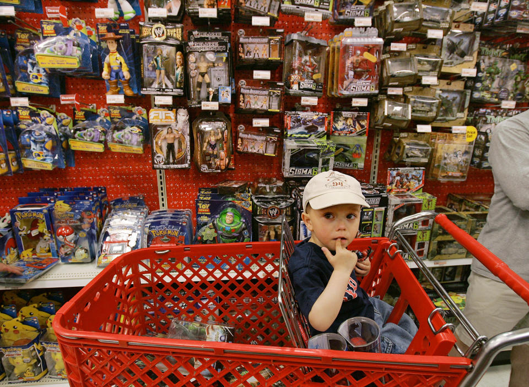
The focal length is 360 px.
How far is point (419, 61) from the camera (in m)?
1.641
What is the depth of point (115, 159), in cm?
171.6
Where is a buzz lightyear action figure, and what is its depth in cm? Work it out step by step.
Location: (225, 228)
Opposite edges: (196, 235), (245, 223)
Size in the image = sqrt((245 - 196)^2 + (235 - 223)^2) = 50 px
Physical size ≈ 20.6 cm
Distance from the camera = focal length * physical size / size in the image = 360 * 20.6 / 50 = 148.3 cm
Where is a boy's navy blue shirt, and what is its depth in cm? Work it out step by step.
Location: (317, 281)
Opposite edges: (291, 255), (373, 318)
Size in the image = sqrt((373 - 291)^2 + (318 - 255)^2) = 103 px
Physical size ≈ 28.1 cm
Distance from the camera = focal length * physical size / size in the image = 360 * 28.1 / 103 = 98.2 cm
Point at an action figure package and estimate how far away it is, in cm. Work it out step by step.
Location: (162, 58)
Opposite edges: (158, 23), (165, 93)
Size in the image = sqrt((165 - 158)^2 + (93 - 23)^2) = 70 px
Physical size ≈ 28.6 cm
Distance from the camera = focal length * physical size / size in the image = 360 * 28.6 / 70 = 147.1 cm
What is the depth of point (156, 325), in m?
1.242
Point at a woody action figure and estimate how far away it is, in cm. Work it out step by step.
Location: (115, 67)
Opposite edges: (108, 32), (125, 94)
Size in the image = sqrt((125 - 108)^2 + (94 - 32)^2) = 64 px
Physical size ≈ 26.5 cm
Distance from the camera = focal length * physical size / size in the image = 360 * 26.5 / 64 = 149.1 cm
